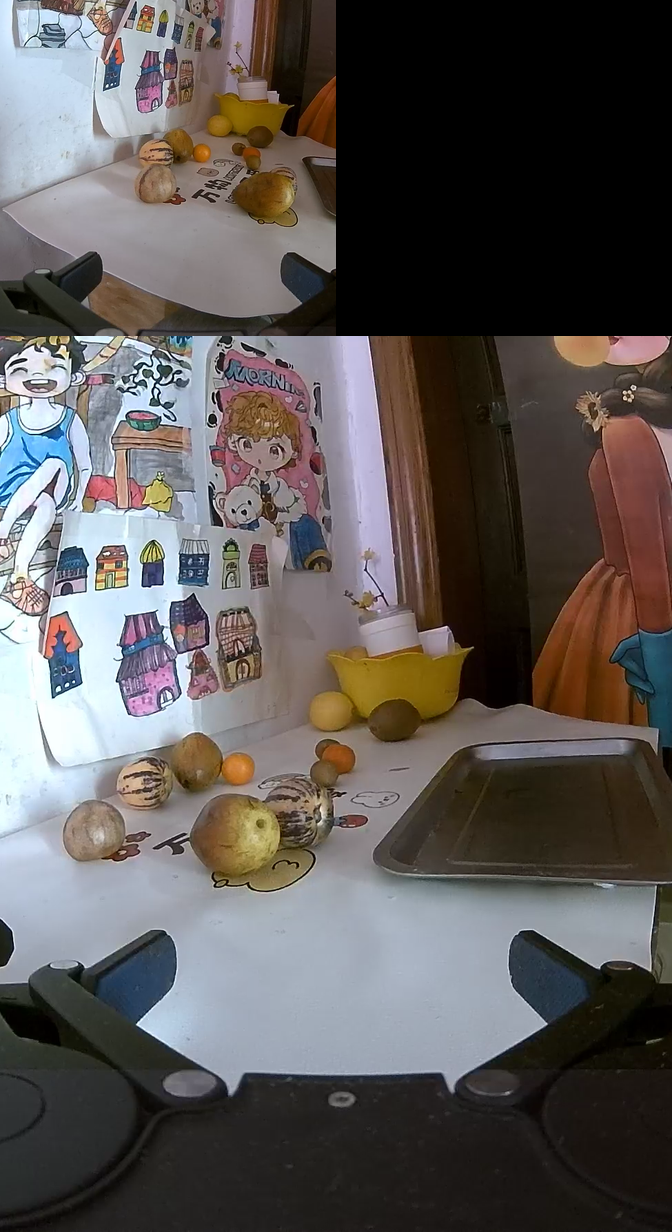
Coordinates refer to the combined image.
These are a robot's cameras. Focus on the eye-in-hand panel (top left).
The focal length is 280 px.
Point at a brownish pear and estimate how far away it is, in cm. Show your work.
Pixel: (263, 194)
Opposite edges: (263, 173), (263, 217)
Size in pixels = 217 - 173 = 44 px
Real size ≈ 5.0 cm
Depth = focal length * real size / size in pixels = 280 * 5.0 / 44 = 31.8 cm
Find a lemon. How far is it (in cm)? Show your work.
Pixel: (220, 125)
Opposite edges: (207, 126), (232, 126)
Size in pixels = 232 - 207 = 25 px
Real size ≈ 6.5 cm
Depth = focal length * real size / size in pixels = 280 * 6.5 / 25 = 72.8 cm
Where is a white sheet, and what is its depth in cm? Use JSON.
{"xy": [189, 238], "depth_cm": 26.6}
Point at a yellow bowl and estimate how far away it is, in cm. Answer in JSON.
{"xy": [251, 115], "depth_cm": 67.5}
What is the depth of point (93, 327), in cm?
6.1
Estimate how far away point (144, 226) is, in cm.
27.7
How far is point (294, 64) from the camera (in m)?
0.931
